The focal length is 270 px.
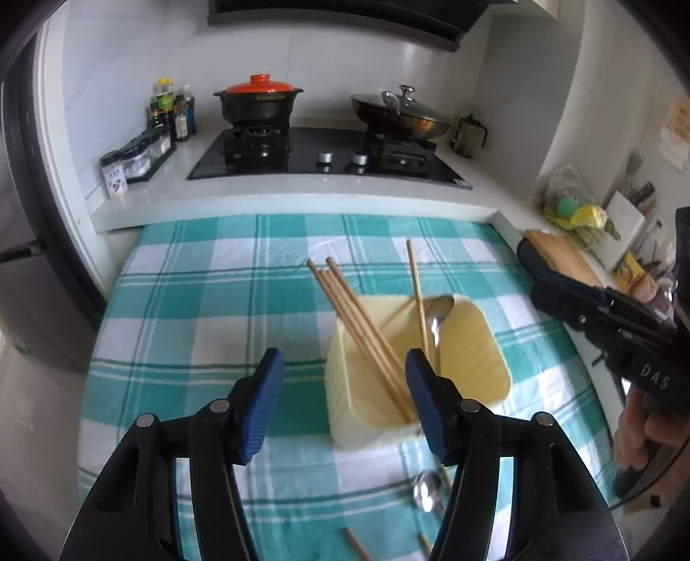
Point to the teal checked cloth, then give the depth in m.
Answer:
(194, 302), 0.367 m

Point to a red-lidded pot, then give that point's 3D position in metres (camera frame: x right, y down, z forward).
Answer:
(259, 102), at (-0.210, -0.462, 0.531)

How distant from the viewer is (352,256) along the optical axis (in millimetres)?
484

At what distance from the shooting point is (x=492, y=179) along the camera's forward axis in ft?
2.65

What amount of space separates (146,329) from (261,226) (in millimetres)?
289

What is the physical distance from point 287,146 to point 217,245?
378 millimetres

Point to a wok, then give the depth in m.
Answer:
(401, 115), 0.570 m

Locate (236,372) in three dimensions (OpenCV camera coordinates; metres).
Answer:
(-0.135, 0.110, 0.308)

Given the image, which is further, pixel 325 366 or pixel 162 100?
pixel 162 100

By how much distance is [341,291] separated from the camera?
0.790 feet

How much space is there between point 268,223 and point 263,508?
1.564 feet

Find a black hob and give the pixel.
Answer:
[328, 151]

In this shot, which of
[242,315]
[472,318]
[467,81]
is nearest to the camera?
[472,318]

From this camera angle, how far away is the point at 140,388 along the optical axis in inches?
10.20

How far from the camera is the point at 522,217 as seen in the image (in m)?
0.63

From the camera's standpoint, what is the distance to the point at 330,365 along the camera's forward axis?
0.27 metres

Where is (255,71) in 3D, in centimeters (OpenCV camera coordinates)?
(-31.5, -77.1, 69.1)

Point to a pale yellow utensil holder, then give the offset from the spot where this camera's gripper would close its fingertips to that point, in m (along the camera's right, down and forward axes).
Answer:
(475, 345), offset (0.145, 0.031, 0.131)

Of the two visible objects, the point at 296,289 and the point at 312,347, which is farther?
the point at 296,289

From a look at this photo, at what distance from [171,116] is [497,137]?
1.20 metres

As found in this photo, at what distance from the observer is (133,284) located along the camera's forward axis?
36.6cm

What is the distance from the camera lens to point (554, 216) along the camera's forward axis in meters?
0.65

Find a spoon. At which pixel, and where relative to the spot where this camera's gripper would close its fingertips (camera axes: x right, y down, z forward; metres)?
[438, 311], offset (0.100, -0.008, 0.136)
